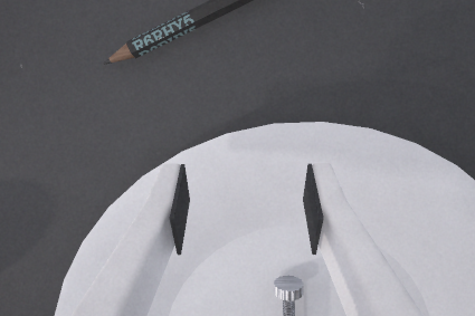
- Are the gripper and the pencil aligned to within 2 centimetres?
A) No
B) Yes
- A
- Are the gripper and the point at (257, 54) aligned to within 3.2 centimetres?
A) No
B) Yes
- B
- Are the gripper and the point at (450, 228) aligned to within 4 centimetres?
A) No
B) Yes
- A
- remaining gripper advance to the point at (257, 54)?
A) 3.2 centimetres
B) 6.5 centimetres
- B
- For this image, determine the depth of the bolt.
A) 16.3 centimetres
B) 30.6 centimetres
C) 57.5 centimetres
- A
